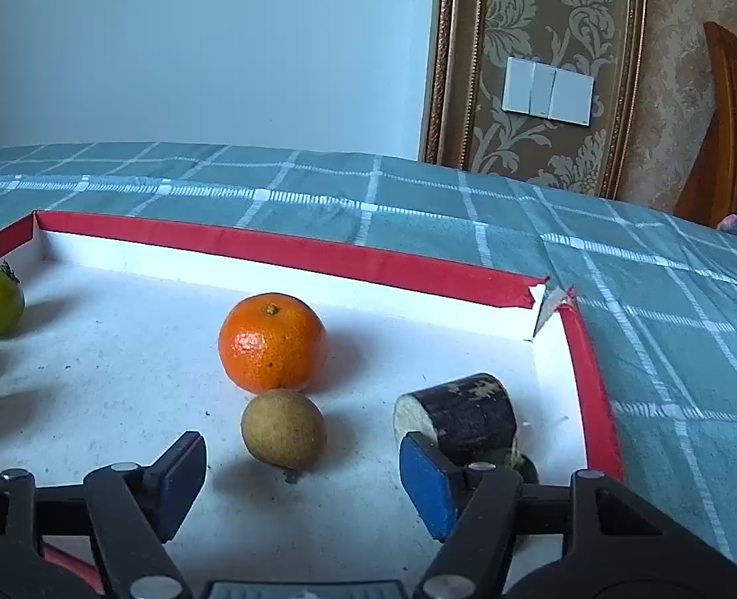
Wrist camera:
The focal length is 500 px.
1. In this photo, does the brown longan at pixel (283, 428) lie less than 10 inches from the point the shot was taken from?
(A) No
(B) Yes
(B)
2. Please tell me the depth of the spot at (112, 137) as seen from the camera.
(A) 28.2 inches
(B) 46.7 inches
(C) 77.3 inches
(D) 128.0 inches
(A)
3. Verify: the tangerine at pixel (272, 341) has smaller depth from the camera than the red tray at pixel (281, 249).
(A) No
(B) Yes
(B)
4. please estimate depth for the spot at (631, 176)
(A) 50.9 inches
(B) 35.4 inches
(B)
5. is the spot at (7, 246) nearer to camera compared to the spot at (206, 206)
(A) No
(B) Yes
(B)
